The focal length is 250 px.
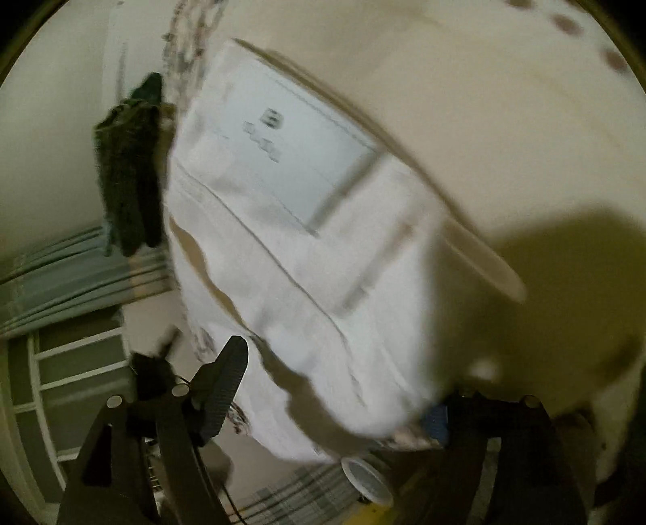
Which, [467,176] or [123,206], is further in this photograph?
[123,206]

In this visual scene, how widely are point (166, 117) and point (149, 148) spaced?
69 millimetres

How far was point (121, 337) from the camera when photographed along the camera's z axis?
1358 mm

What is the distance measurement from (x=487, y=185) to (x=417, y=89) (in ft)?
0.119

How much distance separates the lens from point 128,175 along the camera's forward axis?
344 mm

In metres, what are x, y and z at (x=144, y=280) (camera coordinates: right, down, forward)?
(-1.252, 0.056, 1.416)

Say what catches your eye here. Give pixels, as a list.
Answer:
- pale blue label (294, 158)
- pants (323, 258)
- small white cup (367, 480)

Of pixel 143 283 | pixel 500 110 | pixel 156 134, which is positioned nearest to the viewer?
pixel 500 110

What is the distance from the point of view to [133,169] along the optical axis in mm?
344

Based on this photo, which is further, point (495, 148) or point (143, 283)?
point (143, 283)

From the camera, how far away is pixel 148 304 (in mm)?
1433

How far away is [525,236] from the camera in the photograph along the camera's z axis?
50 mm

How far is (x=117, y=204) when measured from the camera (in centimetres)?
36.1

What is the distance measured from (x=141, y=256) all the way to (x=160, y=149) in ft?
5.101

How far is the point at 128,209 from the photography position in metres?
0.390

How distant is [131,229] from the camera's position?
42.5 centimetres

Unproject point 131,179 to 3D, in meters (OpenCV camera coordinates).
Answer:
(-0.376, -0.183, 0.353)

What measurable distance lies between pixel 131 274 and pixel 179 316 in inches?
19.39
